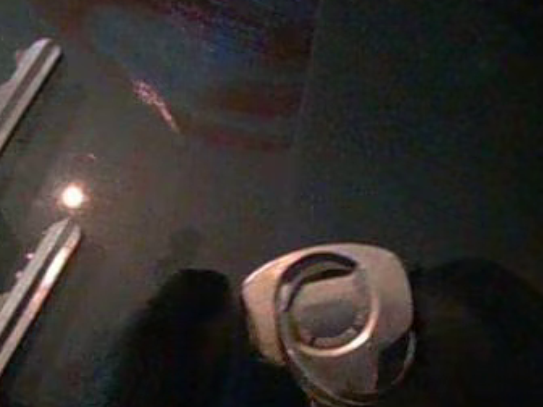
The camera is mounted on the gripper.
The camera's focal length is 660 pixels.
> Does the surface at (535, 338) appear deeper in the image than the single key near (332, 331)? True or false?
False
> Does the surface at (341, 357) appear deeper in the image than the surface at (201, 147)? True or false?
False
> How far into the scene is the surface at (0, 273), counting from the camera, in cm? Roughly is fine. Just the number.
12
> How far from the surface at (380, 92) is the single key near (332, 331), in cm? Roughly is fine. Just the number.
5
> what is distance of the surface at (380, 92) to the camera
Measure in cm. Roughly is fine. Just the number.
12
> Find the depth of the surface at (488, 110). Measure in cm. Roughly is fine. Just the number.
12
